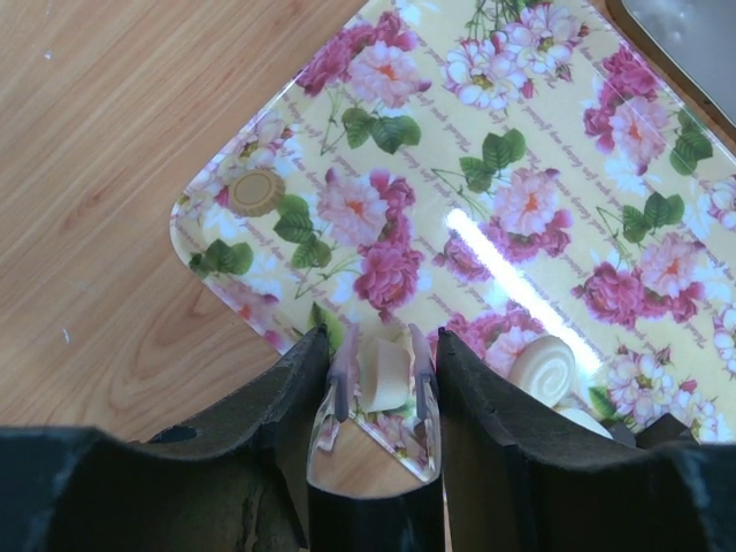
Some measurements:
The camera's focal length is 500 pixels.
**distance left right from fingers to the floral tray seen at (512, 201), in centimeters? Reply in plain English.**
In the left-right direction, the floral tray seen at (512, 201) is displaced from the claw by 6.1 centimetres right.

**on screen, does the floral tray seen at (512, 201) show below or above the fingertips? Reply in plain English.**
In the picture, the floral tray seen at (512, 201) is above the fingertips.

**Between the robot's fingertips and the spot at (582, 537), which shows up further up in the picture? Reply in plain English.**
The robot's fingertips are further up in the picture.

